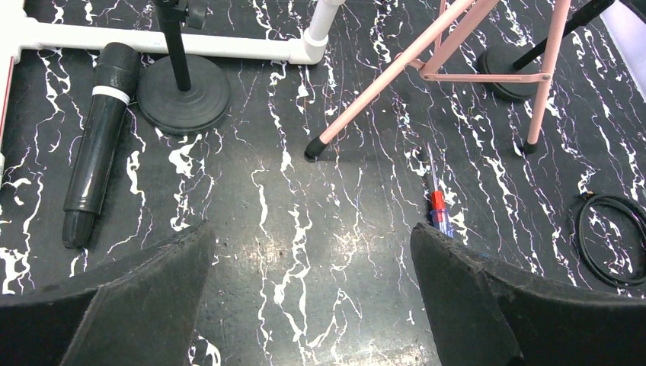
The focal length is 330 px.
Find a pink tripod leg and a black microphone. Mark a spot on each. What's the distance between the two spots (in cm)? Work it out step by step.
Pink tripod leg: pixel (388, 76), depth ≈ 35.7 cm
Black microphone: pixel (117, 68), depth ≈ 37.2 cm
Offset across the image ≈ 30.6 cm
Depth offset = 37.2 - 35.7 = 1.5 cm
Distance = sqrt(offset across the image^2 + depth offset^2) = sqrt(30.6^2 + 1.5^2) = 30.6 cm
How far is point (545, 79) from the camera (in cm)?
40.1
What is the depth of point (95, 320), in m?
0.069
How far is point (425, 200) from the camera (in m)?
0.449
